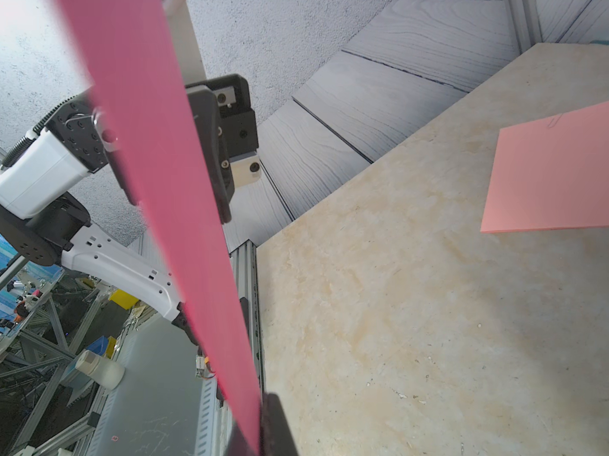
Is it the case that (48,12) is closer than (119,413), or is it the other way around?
(48,12)

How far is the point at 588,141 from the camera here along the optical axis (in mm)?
425

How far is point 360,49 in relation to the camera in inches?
23.83

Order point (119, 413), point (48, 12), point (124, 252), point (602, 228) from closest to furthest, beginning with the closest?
point (602, 228)
point (124, 252)
point (48, 12)
point (119, 413)

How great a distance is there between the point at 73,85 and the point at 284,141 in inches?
17.44

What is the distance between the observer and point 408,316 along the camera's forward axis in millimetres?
399

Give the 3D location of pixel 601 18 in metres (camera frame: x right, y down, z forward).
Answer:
(0.444, -0.299, 0.527)

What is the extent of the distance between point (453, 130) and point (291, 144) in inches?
12.37

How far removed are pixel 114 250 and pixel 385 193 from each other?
479mm

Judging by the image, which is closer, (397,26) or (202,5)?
(202,5)

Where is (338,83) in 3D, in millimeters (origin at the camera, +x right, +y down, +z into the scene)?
(65, -278, 626)

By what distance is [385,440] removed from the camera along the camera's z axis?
322 millimetres

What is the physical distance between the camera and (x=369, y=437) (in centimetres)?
33.1

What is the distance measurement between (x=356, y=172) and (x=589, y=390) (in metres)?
0.523

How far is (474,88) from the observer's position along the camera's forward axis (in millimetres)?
669

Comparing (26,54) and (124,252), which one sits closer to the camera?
(124,252)

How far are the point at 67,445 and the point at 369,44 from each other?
1.128m

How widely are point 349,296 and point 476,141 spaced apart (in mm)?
323

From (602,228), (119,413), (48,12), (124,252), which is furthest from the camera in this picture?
(119,413)

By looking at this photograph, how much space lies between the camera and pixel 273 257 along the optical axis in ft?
2.164

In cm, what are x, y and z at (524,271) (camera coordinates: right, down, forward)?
(24.0, 4.6, 36.2)

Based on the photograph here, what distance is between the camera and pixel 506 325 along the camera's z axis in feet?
1.101

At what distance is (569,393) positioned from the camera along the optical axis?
0.916 ft
